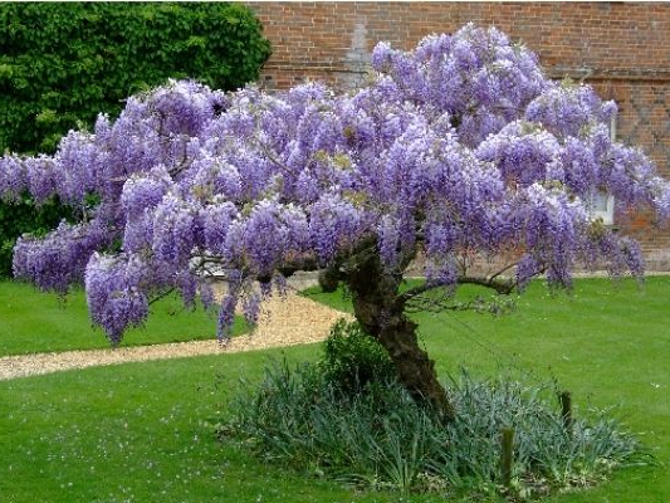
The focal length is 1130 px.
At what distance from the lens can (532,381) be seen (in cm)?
1097

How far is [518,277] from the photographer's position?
7389 mm

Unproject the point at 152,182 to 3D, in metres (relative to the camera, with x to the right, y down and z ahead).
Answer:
(-1.16, -0.43, 7.18)

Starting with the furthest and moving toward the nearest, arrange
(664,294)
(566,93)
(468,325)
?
(664,294) → (468,325) → (566,93)

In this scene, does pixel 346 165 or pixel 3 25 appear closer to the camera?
pixel 346 165

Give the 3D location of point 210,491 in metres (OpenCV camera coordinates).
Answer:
(-0.87, 1.68, 7.93)

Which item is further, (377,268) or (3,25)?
(3,25)

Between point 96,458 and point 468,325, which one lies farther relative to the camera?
point 468,325

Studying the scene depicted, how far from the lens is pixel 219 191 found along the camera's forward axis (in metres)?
6.99

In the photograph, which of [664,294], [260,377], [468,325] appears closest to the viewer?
[260,377]

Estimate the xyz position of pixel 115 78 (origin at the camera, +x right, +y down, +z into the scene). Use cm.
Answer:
(-320, -252, 1651)

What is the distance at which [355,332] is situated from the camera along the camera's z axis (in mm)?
9358

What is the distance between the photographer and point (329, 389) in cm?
913

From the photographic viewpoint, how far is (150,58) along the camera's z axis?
16.6 m

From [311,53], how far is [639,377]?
805cm

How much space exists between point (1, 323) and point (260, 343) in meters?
3.16

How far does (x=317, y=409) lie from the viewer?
28.7 ft

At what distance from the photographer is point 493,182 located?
6.73 metres

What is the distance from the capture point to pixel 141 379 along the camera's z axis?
11.3 metres

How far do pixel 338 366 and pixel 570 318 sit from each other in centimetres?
604

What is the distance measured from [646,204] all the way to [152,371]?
5644mm

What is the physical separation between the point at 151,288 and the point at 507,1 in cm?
1251

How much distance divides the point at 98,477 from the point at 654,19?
13769 mm
